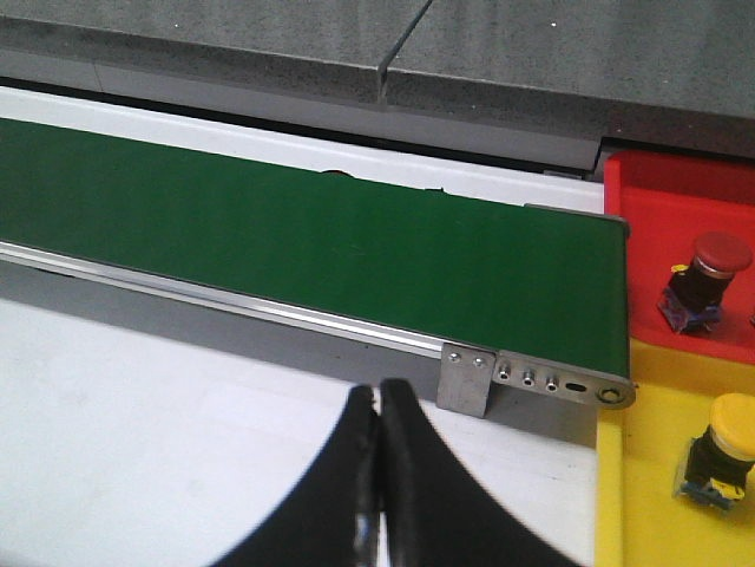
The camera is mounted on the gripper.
### Tell me how much farther the gripper must advance to line up with the red button located at (722, 251). (in m) Roughly is fine.
0.29 m.

### Work out where to send the fingers, relative to themselves, to reach the yellow tray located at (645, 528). (in m) Roughly is fine.
Right 0.15 m, down 0.19 m, forward 0.17 m.

### How far is the yellow button located at (733, 410) from my fingertips, in m? Roughly is fine.
0.28 m.

### How far apart sideways are the gripper tips and the red button located at (722, 251), and in what direction, in m? Roughly is fine.
Right 0.23 m.

